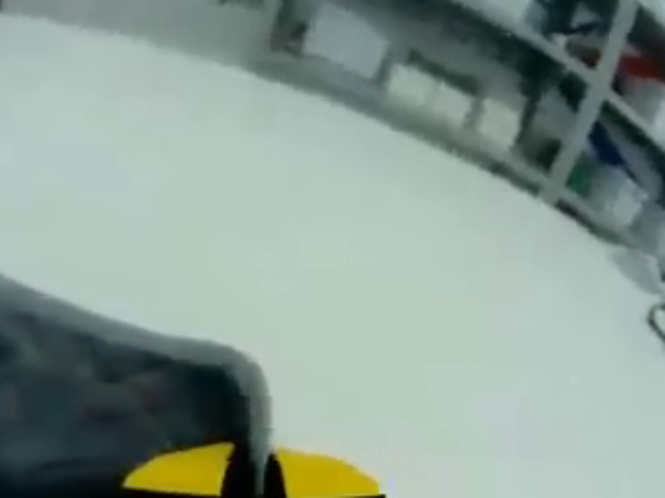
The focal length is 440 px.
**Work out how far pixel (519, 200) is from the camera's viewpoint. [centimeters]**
around 71.0 cm

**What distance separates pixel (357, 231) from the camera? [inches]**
around 11.8 in

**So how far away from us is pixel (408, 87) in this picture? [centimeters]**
around 198.0 cm

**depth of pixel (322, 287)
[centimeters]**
around 22.2 cm

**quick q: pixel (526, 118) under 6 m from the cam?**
yes

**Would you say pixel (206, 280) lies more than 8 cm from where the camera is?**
yes

